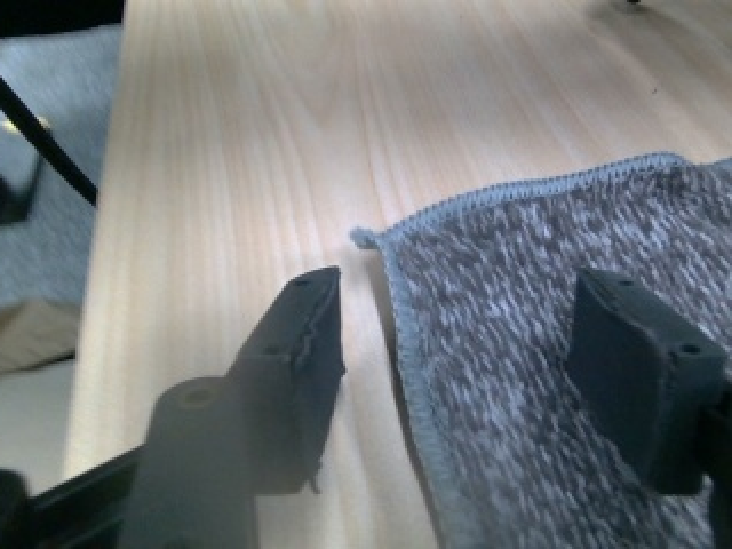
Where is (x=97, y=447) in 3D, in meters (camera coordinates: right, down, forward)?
(-0.057, 0.037, 0.112)

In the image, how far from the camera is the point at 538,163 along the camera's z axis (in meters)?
0.141

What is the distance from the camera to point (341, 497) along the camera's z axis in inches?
3.97

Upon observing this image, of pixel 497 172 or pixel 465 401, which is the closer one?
pixel 465 401

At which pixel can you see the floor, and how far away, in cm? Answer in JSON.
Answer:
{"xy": [56, 88], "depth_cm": 148.7}

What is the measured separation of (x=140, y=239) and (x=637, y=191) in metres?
0.138

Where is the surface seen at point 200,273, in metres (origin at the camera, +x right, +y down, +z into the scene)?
(-0.044, 0.000, 0.137)

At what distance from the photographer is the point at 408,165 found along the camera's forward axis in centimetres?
14.8

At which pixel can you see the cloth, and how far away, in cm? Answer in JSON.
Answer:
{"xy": [641, 229], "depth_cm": 11.9}

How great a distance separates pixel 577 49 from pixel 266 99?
4.31 inches

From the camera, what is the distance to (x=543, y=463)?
0.285ft

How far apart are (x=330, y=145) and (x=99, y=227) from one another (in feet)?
0.236

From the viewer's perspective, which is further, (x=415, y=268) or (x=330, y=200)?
(x=330, y=200)

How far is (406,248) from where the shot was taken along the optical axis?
4.61 inches

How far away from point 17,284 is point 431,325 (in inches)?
47.55

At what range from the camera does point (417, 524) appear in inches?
3.77

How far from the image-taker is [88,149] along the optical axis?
4.303 ft

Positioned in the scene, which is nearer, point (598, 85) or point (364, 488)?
point (364, 488)

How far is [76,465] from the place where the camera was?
0.107 m
